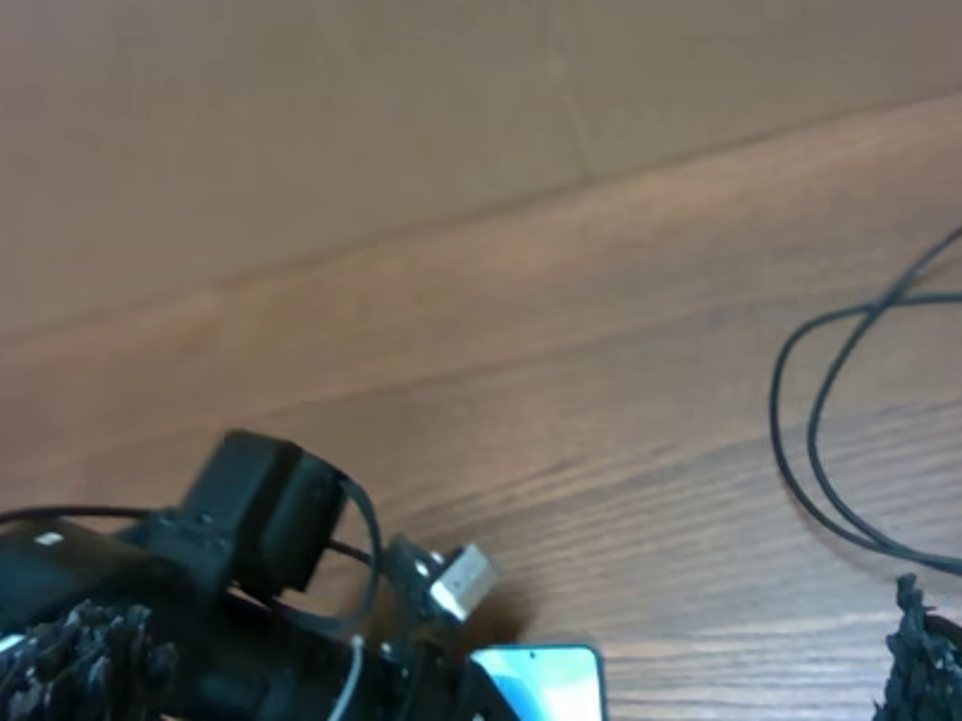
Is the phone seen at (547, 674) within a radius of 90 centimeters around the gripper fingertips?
yes

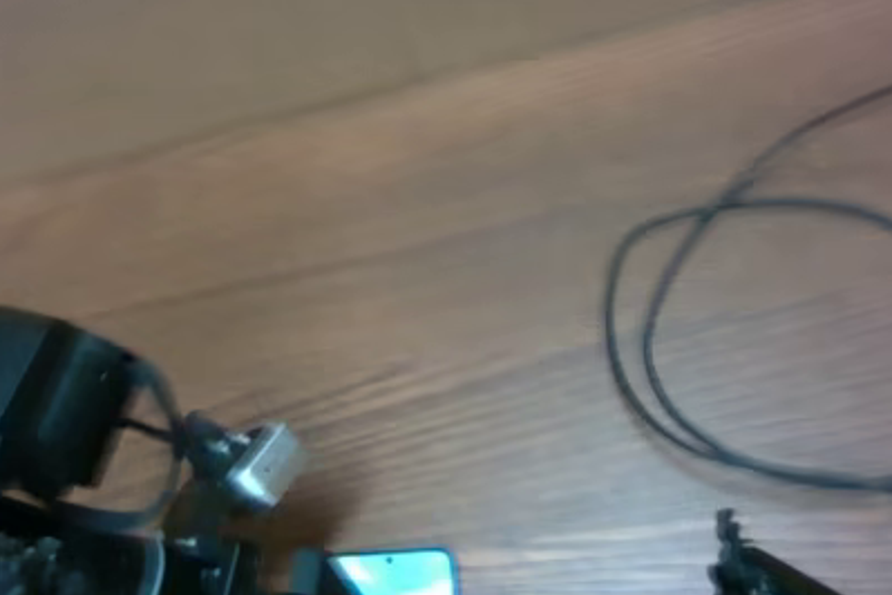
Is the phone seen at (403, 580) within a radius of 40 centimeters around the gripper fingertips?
yes

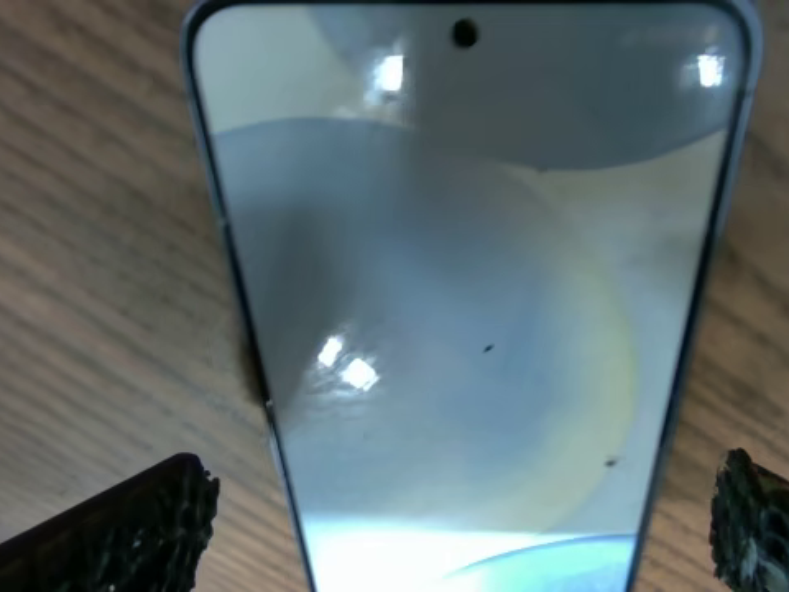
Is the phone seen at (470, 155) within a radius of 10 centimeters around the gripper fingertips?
yes

